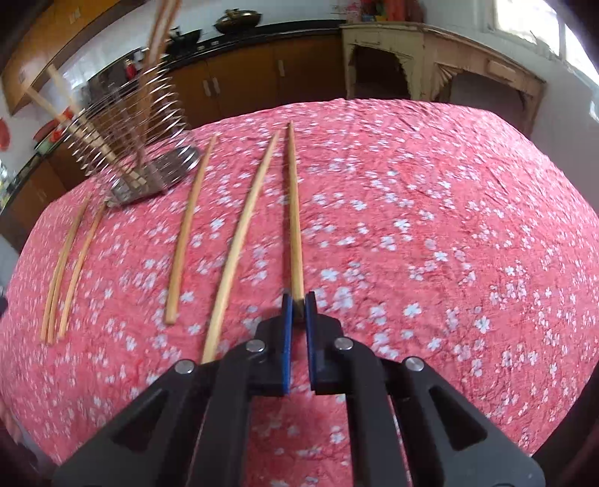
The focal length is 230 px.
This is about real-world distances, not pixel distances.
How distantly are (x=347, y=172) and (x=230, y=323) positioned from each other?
0.16 m

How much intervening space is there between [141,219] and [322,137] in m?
0.22

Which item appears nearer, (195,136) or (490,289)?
(490,289)

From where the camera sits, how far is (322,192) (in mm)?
189

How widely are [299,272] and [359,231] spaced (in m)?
0.05

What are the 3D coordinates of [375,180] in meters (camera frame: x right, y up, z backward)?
(0.069, 0.058, -0.193)

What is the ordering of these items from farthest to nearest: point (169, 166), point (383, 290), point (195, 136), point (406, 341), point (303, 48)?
1. point (303, 48)
2. point (195, 136)
3. point (169, 166)
4. point (383, 290)
5. point (406, 341)

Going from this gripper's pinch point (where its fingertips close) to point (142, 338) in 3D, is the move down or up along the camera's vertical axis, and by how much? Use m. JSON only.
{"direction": "down", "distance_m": 0.029}

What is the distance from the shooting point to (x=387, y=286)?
0.13m

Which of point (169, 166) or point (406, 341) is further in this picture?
point (169, 166)

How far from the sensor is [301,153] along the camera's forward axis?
23.2 centimetres

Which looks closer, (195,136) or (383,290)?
(383,290)

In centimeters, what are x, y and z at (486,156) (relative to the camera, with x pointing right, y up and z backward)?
(25.2, 11.9, -21.5)

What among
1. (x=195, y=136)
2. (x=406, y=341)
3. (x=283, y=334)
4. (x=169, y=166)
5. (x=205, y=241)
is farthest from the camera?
(x=195, y=136)

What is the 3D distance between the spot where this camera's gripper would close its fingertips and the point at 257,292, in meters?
0.03

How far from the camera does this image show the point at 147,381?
0.344 feet

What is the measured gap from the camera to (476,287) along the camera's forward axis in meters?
0.12

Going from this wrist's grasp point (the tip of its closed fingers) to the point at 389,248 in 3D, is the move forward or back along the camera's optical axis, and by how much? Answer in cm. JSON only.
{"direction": "forward", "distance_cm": 1.9}

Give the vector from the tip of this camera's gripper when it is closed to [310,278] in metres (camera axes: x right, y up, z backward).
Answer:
(0.006, 0.016, -0.012)

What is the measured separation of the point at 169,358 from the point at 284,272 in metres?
0.10

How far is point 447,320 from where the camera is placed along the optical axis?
0.11 metres

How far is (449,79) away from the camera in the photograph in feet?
1.52

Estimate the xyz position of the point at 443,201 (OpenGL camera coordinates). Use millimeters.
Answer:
(126, 38, -169)

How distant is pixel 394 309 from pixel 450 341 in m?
0.04

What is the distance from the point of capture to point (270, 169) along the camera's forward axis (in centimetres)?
21.8

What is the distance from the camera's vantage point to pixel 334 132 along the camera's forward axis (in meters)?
0.26

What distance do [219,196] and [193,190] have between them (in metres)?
0.03
